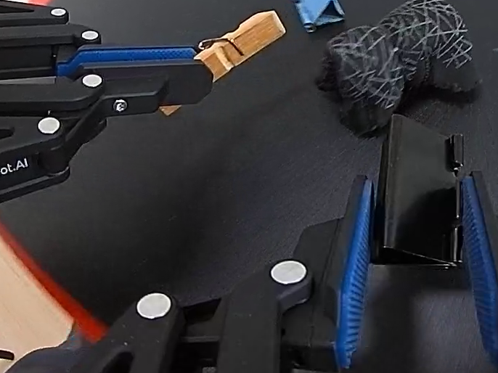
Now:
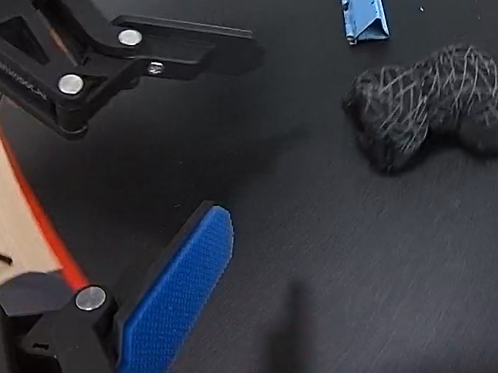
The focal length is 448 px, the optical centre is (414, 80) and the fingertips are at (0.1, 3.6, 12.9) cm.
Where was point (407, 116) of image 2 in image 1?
[383, 68]
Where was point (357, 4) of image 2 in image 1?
out of view
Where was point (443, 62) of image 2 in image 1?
[405, 14]
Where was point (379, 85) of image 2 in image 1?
[350, 43]
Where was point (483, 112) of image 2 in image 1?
[452, 53]
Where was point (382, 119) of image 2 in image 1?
[359, 74]
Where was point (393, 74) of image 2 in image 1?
[361, 32]
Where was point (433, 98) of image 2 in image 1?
[403, 46]
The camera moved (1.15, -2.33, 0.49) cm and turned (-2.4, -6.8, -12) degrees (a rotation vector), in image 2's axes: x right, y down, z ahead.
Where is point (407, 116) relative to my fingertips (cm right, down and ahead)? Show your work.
Match in image 1: (383, 68)
Lens distortion: small
Corrected for the turn = (383, 68) rotated by (2.4, 6.8, 12) degrees = (441, 49)
Shift in y = 49 - 116 = -67 px
Pixels from centre = 49 - 80 = -31 px
Depth = (focal length · move down - pixels from centre · move ahead) / shift = (448 · (-2.33) - (-31) · 0.49) / (-67) = (-1043.84 - (-15.19)) / (-67) = -1028.65 / (-67) = 15.4 cm
Right of the camera = (x - centre x) · depth / focal length = (407 - 414) · 15.4 / 448 = -0.2 cm
Down from the camera = (y - centre y) · depth / focal length = (116 - 80) · 15.4 / 448 = 1.2 cm
Offset = (right, down, depth) - fingertips = (-0.2, 1.2, 15.4) - (0.1, 3.6, 12.9) = (-0.3, -2.4, 2.5) cm
Between the fingers? no
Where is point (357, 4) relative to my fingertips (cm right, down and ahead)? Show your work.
Match in image 1: out of view, so can't triangulate
Depth by eye ≈ 22.1 cm
Right of the camera = (x - centre x) · depth / focal length = (357 - 414) · 22.1 / 448 = -2.8 cm
Down from the camera = (y - centre y) · depth / focal length = (4 - 80) · 22.1 / 448 = -3.7 cm
Offset = (right, down, depth) - fingertips = (-2.8, -3.7, 22.1) - (0.1, 3.6, 12.9) = (-2.9, -7.3, 9.2) cm
Between the fingers? no
